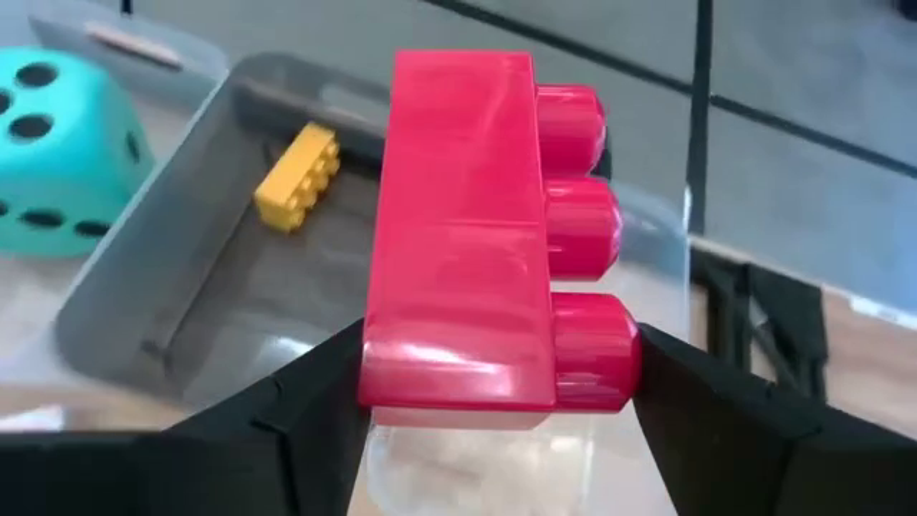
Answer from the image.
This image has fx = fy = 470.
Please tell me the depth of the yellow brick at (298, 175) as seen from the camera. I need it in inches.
11.3 in.
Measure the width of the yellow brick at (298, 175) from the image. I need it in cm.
3.6 cm.
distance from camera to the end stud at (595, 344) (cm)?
9.3 cm.
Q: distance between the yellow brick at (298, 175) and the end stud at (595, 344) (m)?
0.242 m.
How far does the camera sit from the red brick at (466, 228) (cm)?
10.0 cm.
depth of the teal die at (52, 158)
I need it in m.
0.212 m.
